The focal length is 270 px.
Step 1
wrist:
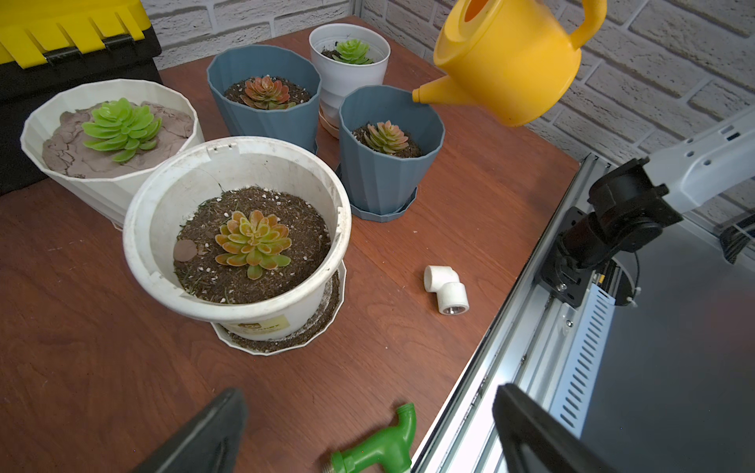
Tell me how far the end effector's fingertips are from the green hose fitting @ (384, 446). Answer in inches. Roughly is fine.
about 8in
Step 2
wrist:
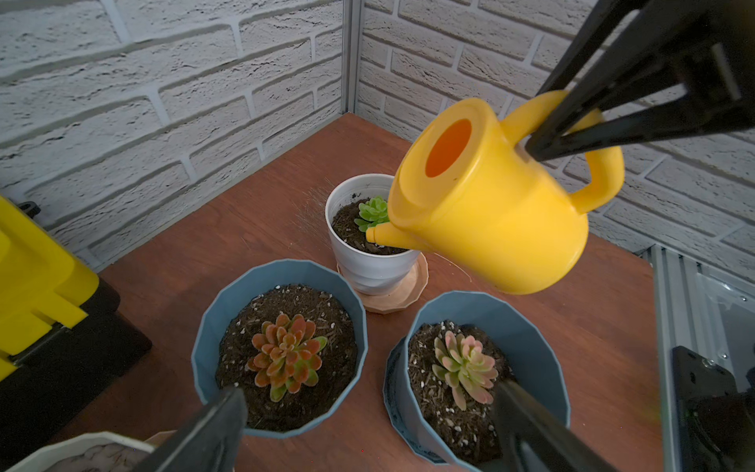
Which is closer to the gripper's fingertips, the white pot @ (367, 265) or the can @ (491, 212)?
the can
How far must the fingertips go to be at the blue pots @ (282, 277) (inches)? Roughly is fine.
about 8in
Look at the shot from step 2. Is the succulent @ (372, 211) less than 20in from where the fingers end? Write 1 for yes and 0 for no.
1
